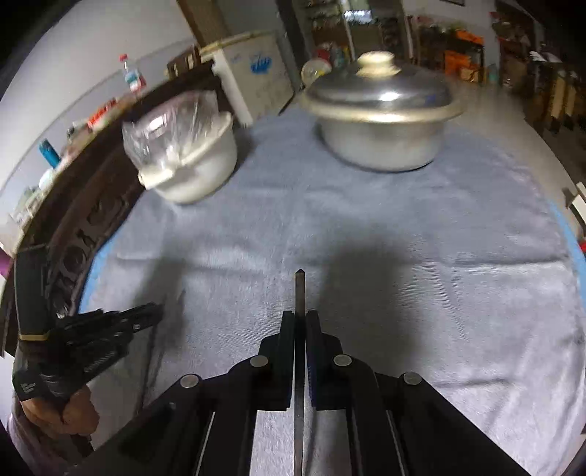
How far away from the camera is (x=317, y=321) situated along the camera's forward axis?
0.11 metres

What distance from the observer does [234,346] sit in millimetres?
195

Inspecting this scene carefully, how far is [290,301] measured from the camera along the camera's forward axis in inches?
8.07

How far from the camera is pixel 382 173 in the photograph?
26.2 centimetres

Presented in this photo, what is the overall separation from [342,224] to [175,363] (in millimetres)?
236

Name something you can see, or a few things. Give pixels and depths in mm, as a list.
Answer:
- lidded aluminium pot [381,143]: 219 mm
- white pot [198,172]: 281 mm

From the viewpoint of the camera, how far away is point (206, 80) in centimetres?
51.6

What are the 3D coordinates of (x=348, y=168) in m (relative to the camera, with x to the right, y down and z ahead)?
(0.069, -0.122, 0.281)

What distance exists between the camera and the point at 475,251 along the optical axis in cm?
17.7

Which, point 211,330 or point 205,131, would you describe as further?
point 205,131

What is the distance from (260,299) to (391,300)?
4.78 inches

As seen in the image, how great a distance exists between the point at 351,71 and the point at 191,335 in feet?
1.22

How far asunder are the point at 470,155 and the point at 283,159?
0.997 ft

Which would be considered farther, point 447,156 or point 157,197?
point 157,197

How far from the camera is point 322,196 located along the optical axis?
0.867 ft

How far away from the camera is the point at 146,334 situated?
225 millimetres

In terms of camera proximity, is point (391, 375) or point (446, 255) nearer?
point (391, 375)

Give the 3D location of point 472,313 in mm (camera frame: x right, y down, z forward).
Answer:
(155, 49, 151)
